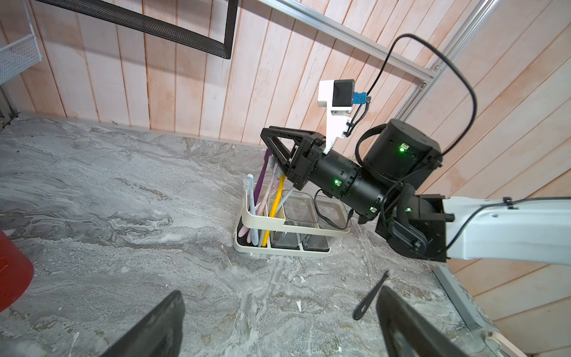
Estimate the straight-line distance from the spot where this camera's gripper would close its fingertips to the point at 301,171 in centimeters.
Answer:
19.2

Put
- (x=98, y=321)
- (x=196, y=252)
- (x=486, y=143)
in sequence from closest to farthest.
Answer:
(x=98, y=321), (x=196, y=252), (x=486, y=143)

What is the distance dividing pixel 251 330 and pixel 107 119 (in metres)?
0.613

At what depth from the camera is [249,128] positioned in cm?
67.5

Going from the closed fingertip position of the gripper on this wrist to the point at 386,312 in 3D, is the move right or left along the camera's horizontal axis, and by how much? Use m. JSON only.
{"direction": "right", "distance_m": 0.045}

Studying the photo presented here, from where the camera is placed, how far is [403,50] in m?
0.651

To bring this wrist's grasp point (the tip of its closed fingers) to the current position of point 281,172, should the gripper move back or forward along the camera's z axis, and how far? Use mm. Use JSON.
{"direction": "forward", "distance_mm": 224}

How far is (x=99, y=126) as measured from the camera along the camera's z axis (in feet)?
1.662

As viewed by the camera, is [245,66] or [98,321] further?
[245,66]

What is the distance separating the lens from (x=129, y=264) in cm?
33.0

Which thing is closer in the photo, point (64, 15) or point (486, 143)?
point (64, 15)

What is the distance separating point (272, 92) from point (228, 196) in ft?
1.104

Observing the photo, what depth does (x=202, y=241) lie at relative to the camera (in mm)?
398

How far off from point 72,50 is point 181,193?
0.376 meters

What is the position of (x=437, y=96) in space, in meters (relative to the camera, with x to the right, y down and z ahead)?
(0.568, -0.291, 0.721)

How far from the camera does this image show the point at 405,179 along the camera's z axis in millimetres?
240

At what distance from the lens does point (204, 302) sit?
1.080 feet

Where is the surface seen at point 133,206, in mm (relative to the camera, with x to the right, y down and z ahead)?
(-291, 45, 398)

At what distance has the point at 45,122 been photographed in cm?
46.2

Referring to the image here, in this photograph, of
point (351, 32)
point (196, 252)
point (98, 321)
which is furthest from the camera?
point (351, 32)

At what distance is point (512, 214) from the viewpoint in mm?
215

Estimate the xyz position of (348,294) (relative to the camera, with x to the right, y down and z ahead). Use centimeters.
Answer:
(14.6, 22.3, 42.8)

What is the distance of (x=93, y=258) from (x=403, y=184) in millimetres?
468

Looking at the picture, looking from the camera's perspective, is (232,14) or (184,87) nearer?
(232,14)

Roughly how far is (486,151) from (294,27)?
66.1 cm

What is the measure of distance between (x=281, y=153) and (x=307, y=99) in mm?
436

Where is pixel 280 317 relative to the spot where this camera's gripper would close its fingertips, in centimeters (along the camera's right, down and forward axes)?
(0.0, 17.2, 25.7)
